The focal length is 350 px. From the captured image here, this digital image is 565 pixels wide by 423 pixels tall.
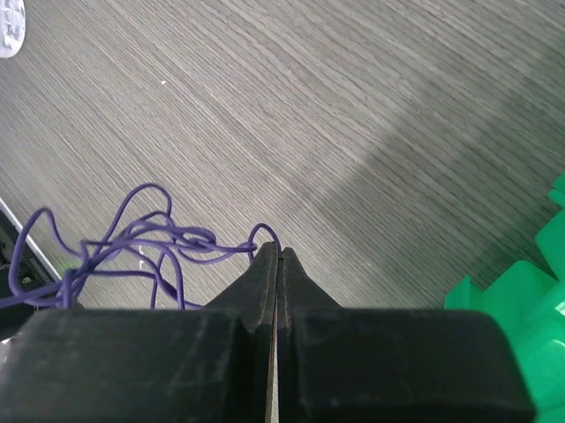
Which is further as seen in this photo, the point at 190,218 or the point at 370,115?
the point at 190,218

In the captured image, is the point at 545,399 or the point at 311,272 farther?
the point at 311,272

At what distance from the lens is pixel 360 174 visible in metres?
0.17

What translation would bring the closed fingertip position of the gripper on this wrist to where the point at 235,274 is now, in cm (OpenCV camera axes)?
(-2.8, 2.2, 7.0)

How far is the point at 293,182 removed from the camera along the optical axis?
0.616 feet

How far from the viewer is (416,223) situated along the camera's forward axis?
162mm

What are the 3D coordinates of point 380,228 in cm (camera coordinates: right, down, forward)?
(4.8, 0.9, 17.1)

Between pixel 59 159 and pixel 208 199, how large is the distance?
0.514 ft

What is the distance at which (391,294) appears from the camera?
0.573 feet

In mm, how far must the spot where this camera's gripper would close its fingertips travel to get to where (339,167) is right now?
56

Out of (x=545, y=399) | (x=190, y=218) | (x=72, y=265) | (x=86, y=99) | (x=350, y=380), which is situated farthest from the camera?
(x=72, y=265)

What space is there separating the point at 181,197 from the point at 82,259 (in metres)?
0.12

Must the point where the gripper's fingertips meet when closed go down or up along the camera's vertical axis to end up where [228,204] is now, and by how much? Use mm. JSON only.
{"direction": "up", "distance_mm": 22}

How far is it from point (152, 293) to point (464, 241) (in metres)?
0.21

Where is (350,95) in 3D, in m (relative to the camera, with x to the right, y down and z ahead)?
(0.032, -0.055, 0.165)

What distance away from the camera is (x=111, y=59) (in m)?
0.23

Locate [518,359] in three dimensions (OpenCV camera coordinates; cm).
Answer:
(5.2, 3.3, 7.6)

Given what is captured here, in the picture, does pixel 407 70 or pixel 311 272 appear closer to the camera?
pixel 407 70

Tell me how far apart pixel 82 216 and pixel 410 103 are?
26.3 centimetres

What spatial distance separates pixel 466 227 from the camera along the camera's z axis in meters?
0.15

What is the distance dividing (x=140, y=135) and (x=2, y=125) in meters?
0.18

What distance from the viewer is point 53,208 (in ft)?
0.99

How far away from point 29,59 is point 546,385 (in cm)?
36.6

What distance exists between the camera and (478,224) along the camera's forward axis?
150mm

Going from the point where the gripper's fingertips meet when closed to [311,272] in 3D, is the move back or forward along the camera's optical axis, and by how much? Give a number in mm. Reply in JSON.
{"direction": "forward", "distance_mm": 44}

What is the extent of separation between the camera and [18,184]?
0.32 m

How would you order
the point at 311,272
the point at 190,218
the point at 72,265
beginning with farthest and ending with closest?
the point at 72,265, the point at 190,218, the point at 311,272
